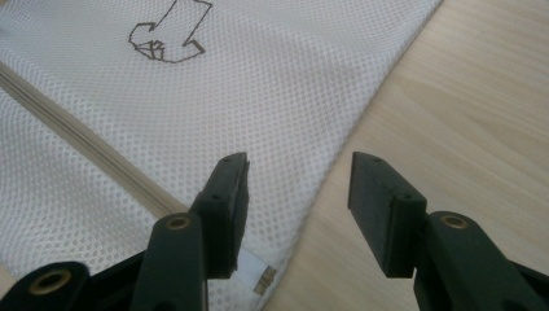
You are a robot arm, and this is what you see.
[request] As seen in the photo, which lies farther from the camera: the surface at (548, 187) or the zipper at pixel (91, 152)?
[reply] The zipper at pixel (91, 152).
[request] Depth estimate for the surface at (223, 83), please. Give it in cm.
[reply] 18.4 centimeters.
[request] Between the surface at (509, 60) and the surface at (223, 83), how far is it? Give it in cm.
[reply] 17.7 centimeters.
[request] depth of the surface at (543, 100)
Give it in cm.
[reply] 15.7 centimeters.
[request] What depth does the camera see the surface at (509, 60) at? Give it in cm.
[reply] 17.0 centimeters.
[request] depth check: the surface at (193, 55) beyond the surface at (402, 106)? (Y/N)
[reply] Y.
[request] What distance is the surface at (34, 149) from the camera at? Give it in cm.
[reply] 16.9 centimeters.
